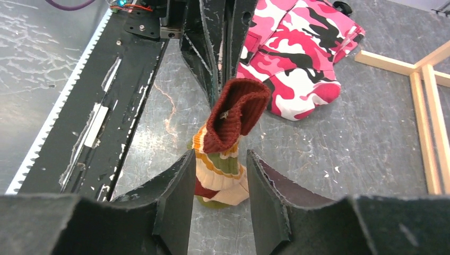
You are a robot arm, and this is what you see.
The camouflage cloth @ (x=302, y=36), left or right of the fingertips, and how much? Answer in inches. Reply in plain English. Answer: 6.1 inches to the right or so.
What forward distance along the gripper's axis separates the fingertips from the camouflage cloth? Answer in inches. Reply in plain English. Answer: About 13.5 inches.
